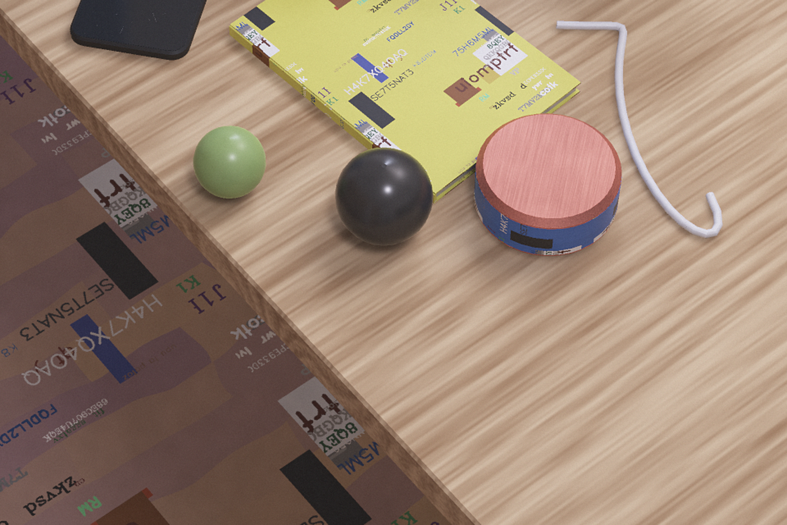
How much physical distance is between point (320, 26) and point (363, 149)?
0.095 m

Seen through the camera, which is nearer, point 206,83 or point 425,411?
point 425,411

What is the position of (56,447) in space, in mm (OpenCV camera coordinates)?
(-316, 174, 2036)

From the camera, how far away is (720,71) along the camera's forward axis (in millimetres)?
1347

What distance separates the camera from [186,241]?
2177mm

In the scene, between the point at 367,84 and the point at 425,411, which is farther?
the point at 367,84

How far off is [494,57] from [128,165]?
235 mm

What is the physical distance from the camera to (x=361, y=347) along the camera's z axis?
122.6 cm

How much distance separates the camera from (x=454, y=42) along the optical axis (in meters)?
1.348

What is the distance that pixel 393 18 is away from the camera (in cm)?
135.9

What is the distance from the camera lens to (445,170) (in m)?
1.289

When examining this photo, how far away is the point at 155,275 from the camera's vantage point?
2152 mm

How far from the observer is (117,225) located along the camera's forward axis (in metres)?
2.188

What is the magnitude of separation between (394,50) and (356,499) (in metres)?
0.750

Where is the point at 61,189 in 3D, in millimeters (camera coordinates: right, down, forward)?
(-339, -75, 2214)

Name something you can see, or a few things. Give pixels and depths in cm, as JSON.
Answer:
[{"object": "ball", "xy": [229, 162], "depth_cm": 125.4}]

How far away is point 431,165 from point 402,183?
6.7cm
